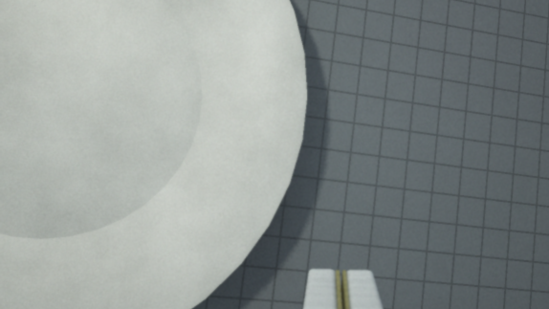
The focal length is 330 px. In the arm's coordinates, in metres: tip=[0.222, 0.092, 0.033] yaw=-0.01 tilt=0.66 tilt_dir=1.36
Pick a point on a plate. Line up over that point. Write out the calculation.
Plate: at (135, 127)
Going straight down, the gripper lands at: (310, 238)
Gap right in the image ≈ -0.091 m
Gap up in the image ≈ 0.057 m
Image right, in the arm's axes = (cos(yaw), sin(yaw)) = (cos(-0.01), sin(-0.01)) = (1.000, -0.010)
Image up, in the arm's axes = (-sin(yaw), cos(yaw)) = (0.010, 1.000)
Move = gap right · image right + gap up · image up = -0.091 · (1.000, -0.010) + 0.057 · (0.010, 1.000) = (-0.090, 0.058) m
New position = tip + move = (0.222, 0.092) + (-0.090, 0.058) = (0.132, 0.150) m
Length of the move = √((-0.090)² + 0.058²) = 0.107 m
Already lined up (within 0.02 m)? 0.107 ≥ 0.02, so no
